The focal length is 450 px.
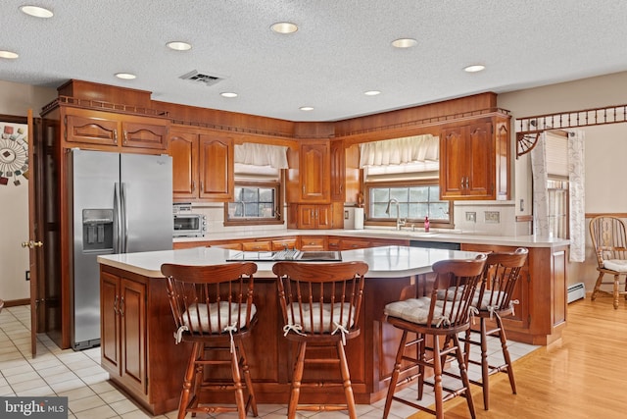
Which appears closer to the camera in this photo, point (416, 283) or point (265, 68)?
point (416, 283)

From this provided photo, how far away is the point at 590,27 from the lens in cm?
299

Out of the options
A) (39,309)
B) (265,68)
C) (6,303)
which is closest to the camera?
(265,68)

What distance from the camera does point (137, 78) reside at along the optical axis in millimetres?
4148

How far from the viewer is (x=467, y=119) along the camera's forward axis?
4.84 meters

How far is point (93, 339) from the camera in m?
4.07

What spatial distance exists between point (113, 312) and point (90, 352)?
1175 millimetres

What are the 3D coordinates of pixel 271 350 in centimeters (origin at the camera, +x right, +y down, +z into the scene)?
(-26, 87, 279)

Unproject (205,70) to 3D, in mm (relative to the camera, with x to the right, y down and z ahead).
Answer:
(-929, -1194, 3875)

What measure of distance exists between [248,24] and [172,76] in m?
1.43

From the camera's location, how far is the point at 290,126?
6285mm

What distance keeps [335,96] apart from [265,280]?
269 cm

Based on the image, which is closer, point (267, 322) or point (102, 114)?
point (267, 322)

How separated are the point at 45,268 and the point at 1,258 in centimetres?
185

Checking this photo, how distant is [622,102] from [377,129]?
8.60 ft

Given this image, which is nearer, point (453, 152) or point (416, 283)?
point (416, 283)

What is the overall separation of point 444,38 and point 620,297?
479 centimetres

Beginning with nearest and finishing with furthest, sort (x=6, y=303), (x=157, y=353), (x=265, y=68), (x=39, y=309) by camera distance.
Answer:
1. (x=157, y=353)
2. (x=265, y=68)
3. (x=39, y=309)
4. (x=6, y=303)

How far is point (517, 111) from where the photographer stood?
15.3 feet

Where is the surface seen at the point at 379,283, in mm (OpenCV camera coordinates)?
(404, 449, 2760)

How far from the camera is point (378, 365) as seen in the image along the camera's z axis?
2.79m

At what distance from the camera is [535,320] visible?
401 cm

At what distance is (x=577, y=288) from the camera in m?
5.88
